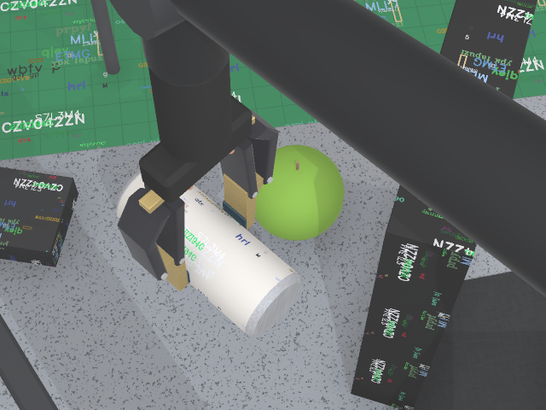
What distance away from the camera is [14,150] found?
1.90 metres

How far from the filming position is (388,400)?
2.598ft

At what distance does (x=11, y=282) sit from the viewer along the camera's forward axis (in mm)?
859

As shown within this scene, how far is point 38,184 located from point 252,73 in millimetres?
1157

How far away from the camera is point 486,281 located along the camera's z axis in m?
0.86

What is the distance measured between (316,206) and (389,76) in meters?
0.51

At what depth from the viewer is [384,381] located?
76.1 centimetres

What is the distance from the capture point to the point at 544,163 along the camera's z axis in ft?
0.93

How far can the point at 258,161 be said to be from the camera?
64.4 centimetres

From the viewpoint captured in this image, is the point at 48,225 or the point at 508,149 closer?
the point at 508,149

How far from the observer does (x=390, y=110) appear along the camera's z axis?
0.32m

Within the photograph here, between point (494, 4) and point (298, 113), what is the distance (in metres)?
1.30

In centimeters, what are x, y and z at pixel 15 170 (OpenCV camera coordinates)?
(-22.8, -3.1, 88.0)

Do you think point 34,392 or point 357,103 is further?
point 357,103

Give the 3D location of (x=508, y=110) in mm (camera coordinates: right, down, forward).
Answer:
(71, -29, 301)

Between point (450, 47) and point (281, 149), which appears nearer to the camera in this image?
point (450, 47)

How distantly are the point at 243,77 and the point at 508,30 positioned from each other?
4.497 feet
